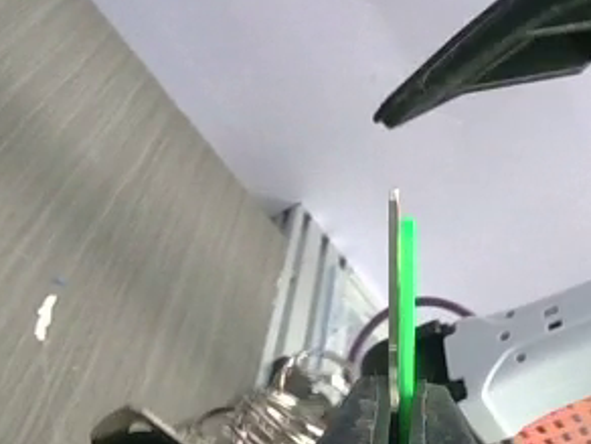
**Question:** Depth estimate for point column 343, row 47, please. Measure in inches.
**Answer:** Roughly 27.3 inches from the viewpoint.

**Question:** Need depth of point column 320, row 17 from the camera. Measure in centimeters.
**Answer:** It's about 68.1 centimeters away.

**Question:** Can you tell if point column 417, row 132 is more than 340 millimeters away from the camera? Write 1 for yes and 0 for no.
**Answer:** 1

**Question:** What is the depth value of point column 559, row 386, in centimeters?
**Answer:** Depth: 43.8 centimeters.

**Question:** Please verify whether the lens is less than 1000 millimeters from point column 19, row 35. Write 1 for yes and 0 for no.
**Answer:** 1

